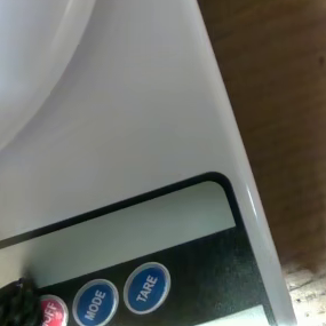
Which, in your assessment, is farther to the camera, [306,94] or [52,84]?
[306,94]

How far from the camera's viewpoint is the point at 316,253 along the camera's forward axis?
0.357 feet

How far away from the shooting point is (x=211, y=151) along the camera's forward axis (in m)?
0.087

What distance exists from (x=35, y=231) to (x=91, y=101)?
0.114 ft

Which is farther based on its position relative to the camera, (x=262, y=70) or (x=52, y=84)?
(x=262, y=70)

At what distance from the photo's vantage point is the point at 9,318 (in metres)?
0.089

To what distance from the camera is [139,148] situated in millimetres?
88

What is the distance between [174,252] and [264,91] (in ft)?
0.171

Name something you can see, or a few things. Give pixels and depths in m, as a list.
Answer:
- red button [49,317]: 0.098 m
- display [118,234]: 0.092 m
- white kitchen scale [141,121]: 0.087 m

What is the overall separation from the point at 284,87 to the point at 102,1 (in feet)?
0.178

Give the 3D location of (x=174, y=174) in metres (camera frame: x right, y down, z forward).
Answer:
(0.003, 0.003, 0.089)

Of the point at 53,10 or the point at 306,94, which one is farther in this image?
the point at 306,94

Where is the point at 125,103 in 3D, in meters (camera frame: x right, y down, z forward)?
(-0.008, -0.014, 0.087)

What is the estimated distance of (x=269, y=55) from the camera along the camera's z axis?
10.4 cm

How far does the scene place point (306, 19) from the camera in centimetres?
10.3

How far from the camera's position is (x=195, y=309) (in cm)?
9.6

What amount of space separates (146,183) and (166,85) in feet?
0.077

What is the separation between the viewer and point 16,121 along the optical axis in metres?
0.087
